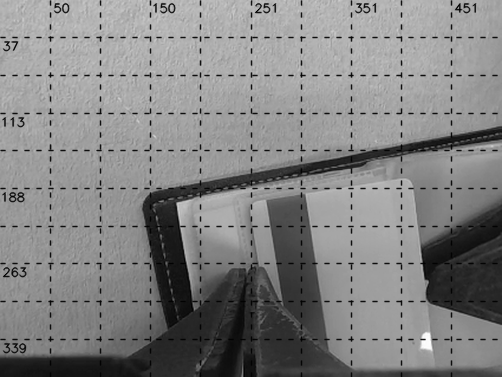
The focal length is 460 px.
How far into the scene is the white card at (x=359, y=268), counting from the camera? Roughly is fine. 16 cm.
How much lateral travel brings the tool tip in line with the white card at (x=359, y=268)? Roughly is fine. 4 cm to the right.
